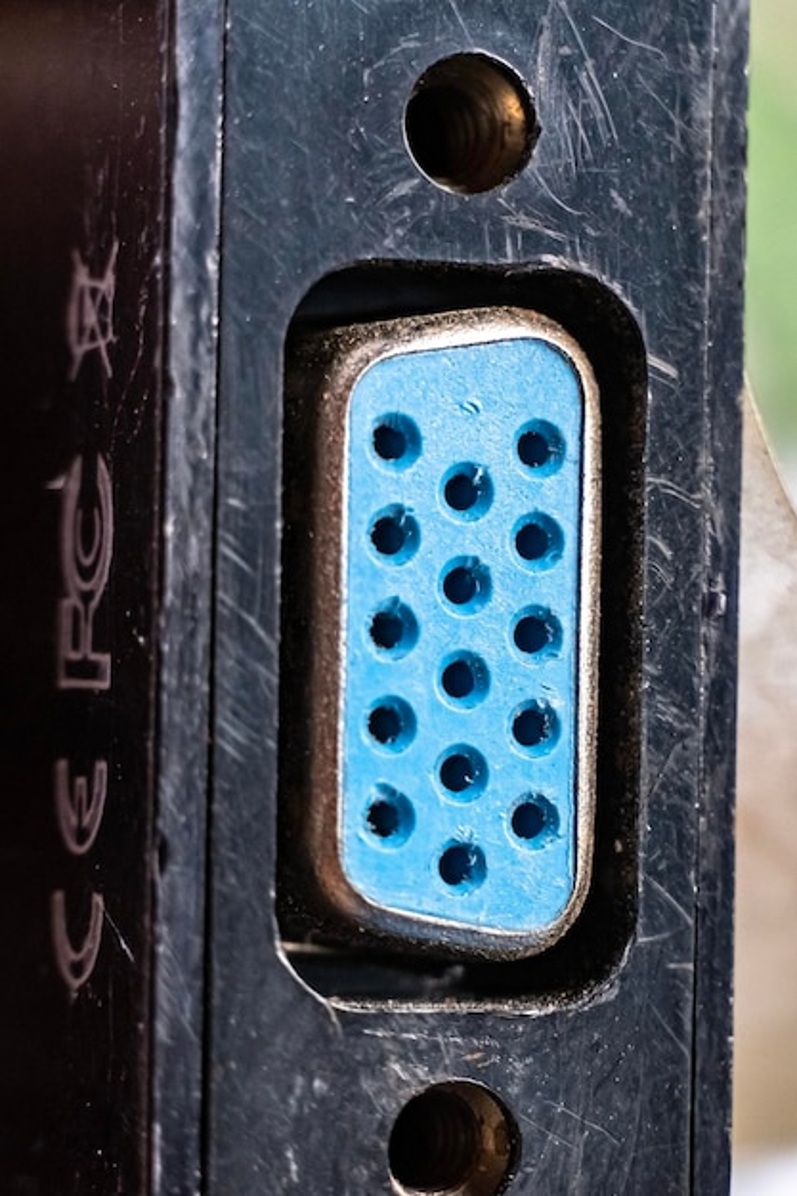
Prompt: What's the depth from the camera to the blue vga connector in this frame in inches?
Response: 3.0 in.

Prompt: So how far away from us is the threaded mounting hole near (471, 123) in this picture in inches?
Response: 3.1 in.

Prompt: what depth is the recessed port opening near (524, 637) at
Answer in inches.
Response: 3.0 in.

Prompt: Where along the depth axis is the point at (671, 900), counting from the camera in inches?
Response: 3.1 in.

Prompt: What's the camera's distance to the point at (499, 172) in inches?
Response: 3.1 in.

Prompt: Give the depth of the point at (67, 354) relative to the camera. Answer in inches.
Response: 3.2 in.

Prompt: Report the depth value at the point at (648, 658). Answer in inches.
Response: 3.1 in.

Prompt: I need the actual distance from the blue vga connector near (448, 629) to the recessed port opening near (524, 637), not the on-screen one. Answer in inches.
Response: 0.1 in.

